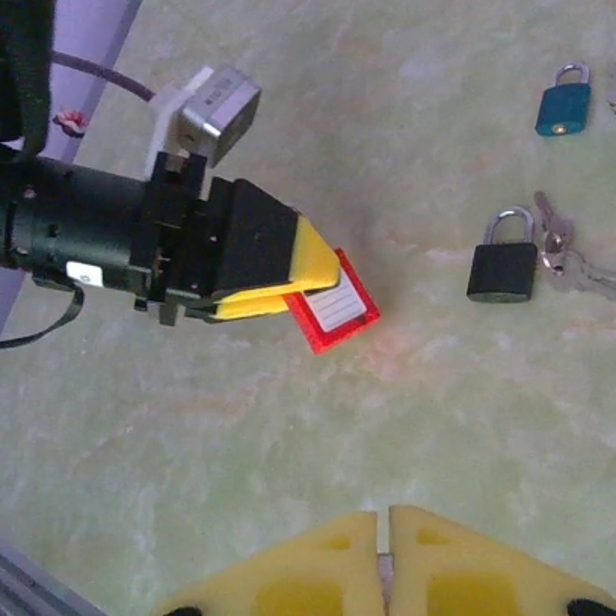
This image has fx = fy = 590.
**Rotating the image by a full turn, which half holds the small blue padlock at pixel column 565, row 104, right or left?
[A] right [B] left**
[A]

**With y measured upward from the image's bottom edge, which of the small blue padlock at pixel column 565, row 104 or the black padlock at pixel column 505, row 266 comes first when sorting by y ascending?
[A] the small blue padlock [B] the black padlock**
[B]

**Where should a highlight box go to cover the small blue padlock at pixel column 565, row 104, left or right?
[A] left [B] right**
[B]

